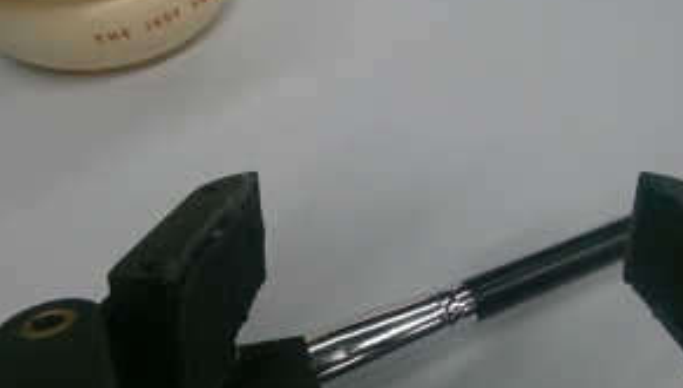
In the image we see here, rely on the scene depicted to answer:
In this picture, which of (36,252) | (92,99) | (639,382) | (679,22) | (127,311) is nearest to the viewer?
(127,311)

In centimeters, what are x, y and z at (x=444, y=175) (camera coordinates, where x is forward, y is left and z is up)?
(18.2, -3.8, 0.7)

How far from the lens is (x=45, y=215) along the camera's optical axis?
7.04 inches

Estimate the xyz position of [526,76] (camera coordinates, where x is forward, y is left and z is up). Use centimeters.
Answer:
(21.0, -8.0, 5.1)

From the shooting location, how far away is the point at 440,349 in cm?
14.8

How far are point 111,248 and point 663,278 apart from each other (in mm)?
155

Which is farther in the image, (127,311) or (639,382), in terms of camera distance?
(639,382)

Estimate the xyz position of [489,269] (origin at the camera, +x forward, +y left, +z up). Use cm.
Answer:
(16.1, -4.8, -2.4)

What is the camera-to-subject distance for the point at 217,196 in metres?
0.089

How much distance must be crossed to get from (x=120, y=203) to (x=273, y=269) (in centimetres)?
5.9

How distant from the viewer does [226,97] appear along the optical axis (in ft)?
0.678

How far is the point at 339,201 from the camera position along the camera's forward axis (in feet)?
0.582

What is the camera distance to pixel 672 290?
8.1 cm

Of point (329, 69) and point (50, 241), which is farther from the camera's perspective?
point (329, 69)

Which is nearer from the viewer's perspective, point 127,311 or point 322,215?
point 127,311

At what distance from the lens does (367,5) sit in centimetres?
23.9

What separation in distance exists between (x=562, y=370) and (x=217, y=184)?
0.111 m

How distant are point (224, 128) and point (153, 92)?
1.39 inches

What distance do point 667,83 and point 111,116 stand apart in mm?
229

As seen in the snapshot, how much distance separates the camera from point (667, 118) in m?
0.194

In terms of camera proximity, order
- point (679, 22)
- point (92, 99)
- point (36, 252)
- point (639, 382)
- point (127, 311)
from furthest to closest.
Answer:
point (679, 22)
point (92, 99)
point (36, 252)
point (639, 382)
point (127, 311)

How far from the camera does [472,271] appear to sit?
6.32 inches
